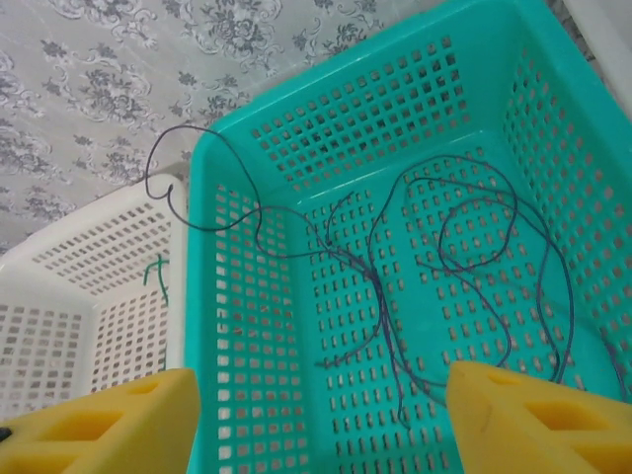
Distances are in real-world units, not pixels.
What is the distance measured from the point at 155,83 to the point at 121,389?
271 millimetres

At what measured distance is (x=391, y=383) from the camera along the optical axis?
27.6 centimetres

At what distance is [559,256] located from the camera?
25.2 cm

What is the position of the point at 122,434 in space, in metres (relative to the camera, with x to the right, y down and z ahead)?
(-0.032, 0.033, 0.063)

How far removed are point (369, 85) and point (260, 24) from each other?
8.9cm

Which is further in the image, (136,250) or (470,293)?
(136,250)

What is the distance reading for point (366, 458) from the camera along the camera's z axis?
26.4 cm

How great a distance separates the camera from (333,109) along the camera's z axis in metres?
0.304

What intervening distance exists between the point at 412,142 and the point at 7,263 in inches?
16.35

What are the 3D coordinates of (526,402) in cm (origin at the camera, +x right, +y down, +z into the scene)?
(3.9, 3.0, 7.0)

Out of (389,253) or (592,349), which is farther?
(389,253)

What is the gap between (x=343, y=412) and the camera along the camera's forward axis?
28.3 centimetres

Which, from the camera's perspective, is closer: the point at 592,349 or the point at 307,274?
the point at 592,349

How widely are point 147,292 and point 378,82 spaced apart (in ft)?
1.055

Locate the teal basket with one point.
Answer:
[202,326]

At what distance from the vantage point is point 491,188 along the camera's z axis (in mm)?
297

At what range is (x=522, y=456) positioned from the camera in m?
0.062

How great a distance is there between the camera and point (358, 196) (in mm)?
352
